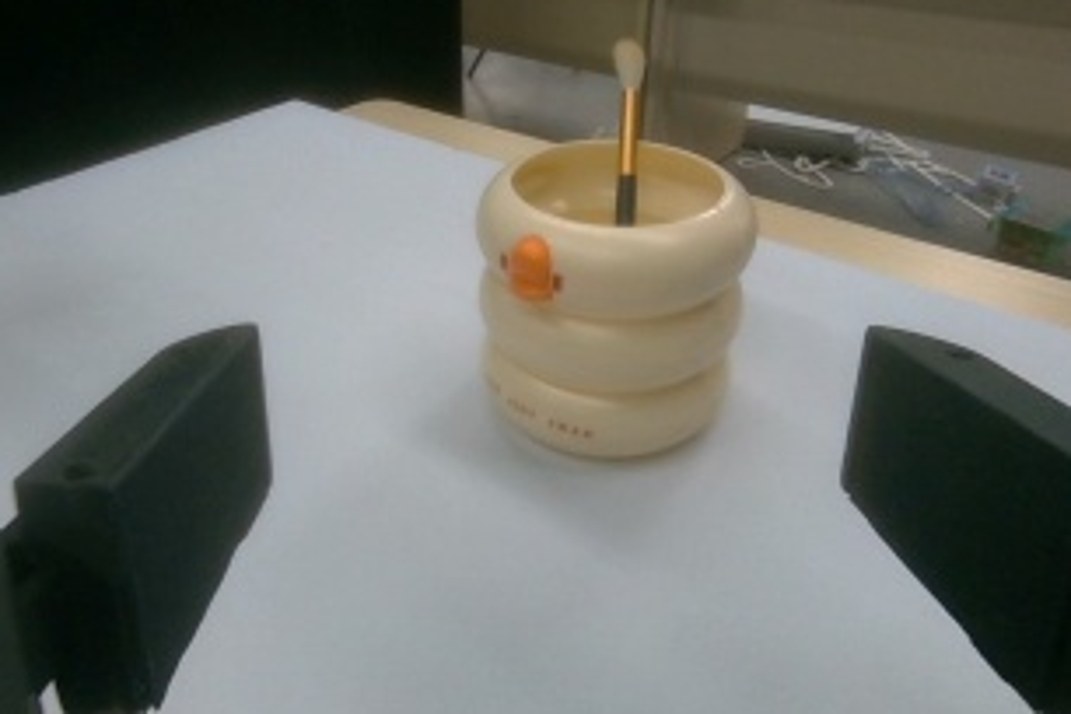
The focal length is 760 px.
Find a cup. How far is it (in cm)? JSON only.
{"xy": [614, 302], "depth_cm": 25.2}
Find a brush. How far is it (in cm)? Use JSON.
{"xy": [628, 54], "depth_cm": 30.3}
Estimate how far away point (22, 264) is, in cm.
44.1
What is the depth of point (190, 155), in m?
0.573
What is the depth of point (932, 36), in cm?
141.5
